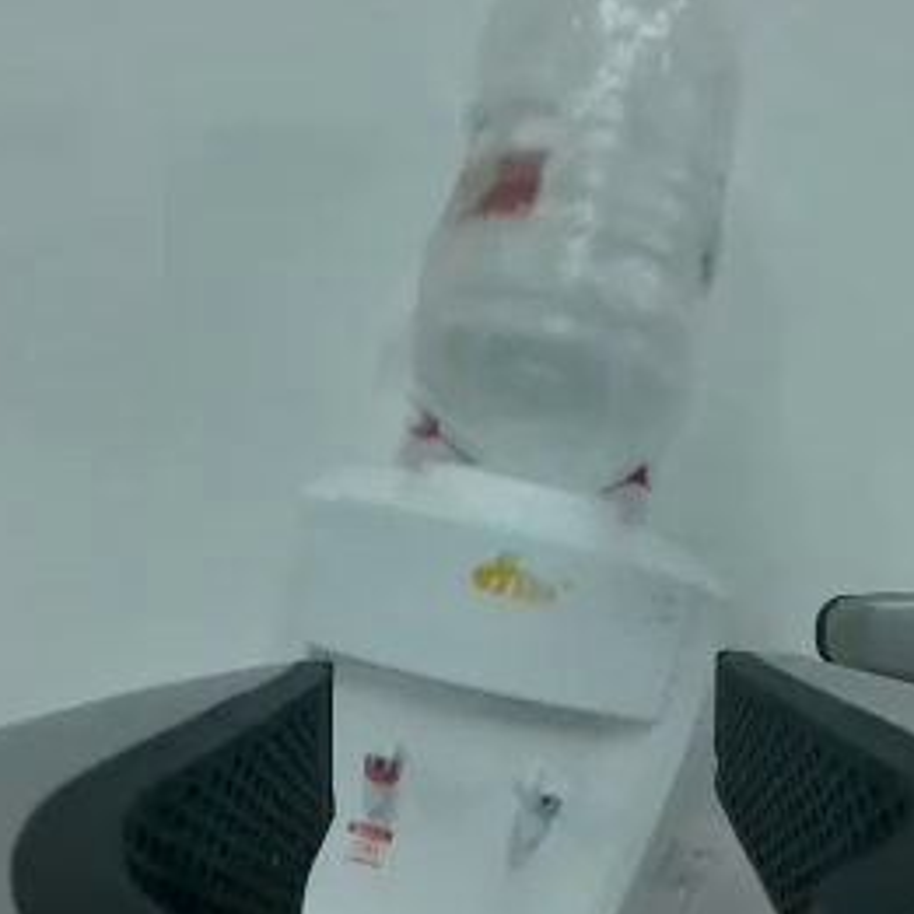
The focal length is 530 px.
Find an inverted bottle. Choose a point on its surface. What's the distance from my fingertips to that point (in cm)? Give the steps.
Where the fingertips would meet: pixel (571, 632), depth ≈ 11.0 cm
Inverted bottle: pixel (572, 250), depth ≈ 37.3 cm
Forward = object depth - fingertip depth = 37.3 - 11.0 = 26.3 cm
Right of the fingertips ≈ 1.9 cm
Down from the fingertips ≈ -15.4 cm
Distance = sqrt(forward^2 + right^2 + down^2) = sqrt(26.3^2 + 1.9^2 + (-15.4)^2) = 30.5 cm
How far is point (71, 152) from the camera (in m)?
0.602
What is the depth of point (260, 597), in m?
0.582
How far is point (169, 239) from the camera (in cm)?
60.6
